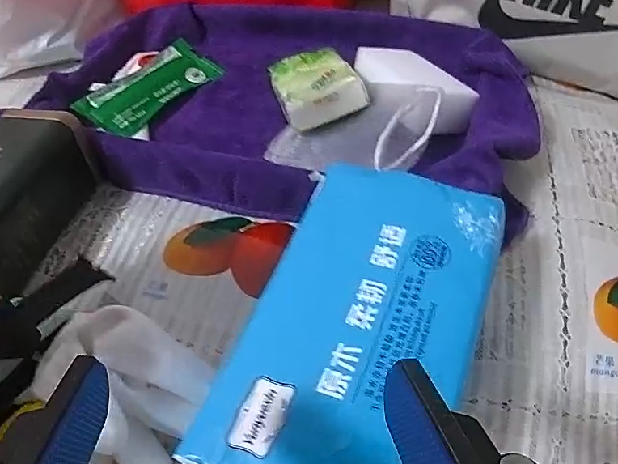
Input: To be placed on the blue tissue pack at pixel (x=350, y=334), does the small green tissue pack at pixel (x=318, y=83) have to go down or up in the frame?
Output: Down.
Input: If the robot picked up the dark green tin at pixel (x=10, y=197), would it need to carry it left or right to reach the purple towel at pixel (x=237, y=108)?
Output: Right.
Input: What horizontal direction, left or right, takes the purple towel at pixel (x=237, y=108) to the blue tissue pack at pixel (x=350, y=334) in this picture?
Output: Right.
Input: Against the purple towel at pixel (x=237, y=108) as a reference, what is the depth of the white glove relative to the camera? Answer farther or closer.
Output: Closer.
Input: Going by the photo, to move the white glove to where the dark green tin at pixel (x=10, y=197) is, would you go right or left?
Output: Left.
Input: To head to the green wipes packet, should the white glove move down or up in the image?
Output: Up.
Input: The green wipes packet doesn't move. Which way, right or left, does the small green tissue pack at pixel (x=318, y=83) need to travel in the image to reach it?
Output: Left.
Input: depth check: moving the blue tissue pack at pixel (x=350, y=334) to the purple towel at pixel (x=237, y=108), does it go closer to the camera or farther from it?
Output: Farther.
